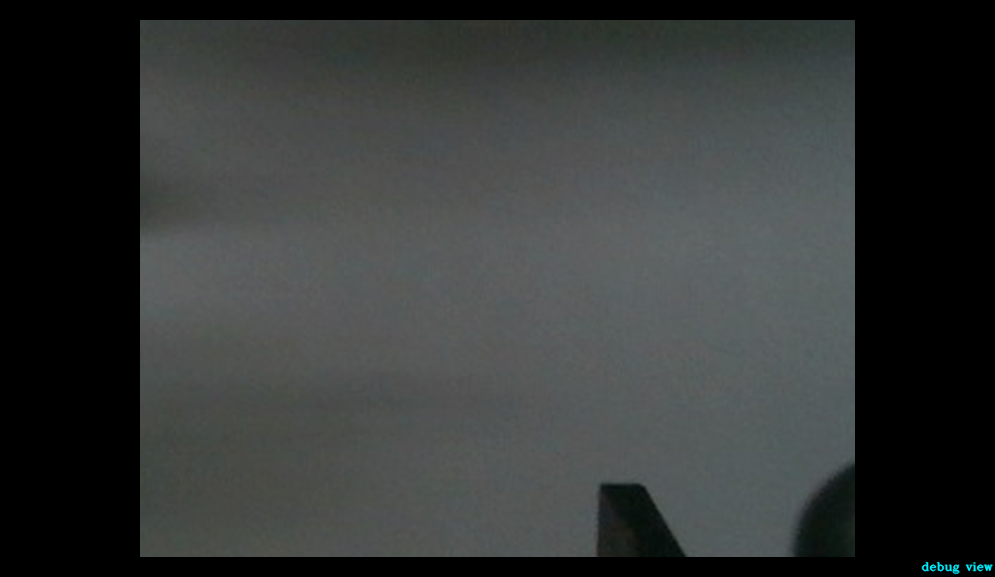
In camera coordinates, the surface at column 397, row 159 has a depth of 47.3cm.
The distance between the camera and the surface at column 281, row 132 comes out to 46.5cm.
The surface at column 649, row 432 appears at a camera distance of 50.8cm.
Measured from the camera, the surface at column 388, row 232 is 47.8cm away.
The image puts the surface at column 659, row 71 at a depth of 48.2cm.
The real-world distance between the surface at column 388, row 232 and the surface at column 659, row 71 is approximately 16.4cm.
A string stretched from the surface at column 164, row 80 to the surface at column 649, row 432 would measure 31.6cm.
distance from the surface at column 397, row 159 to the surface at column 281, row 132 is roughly 6.3cm
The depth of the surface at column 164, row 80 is 45.4cm.
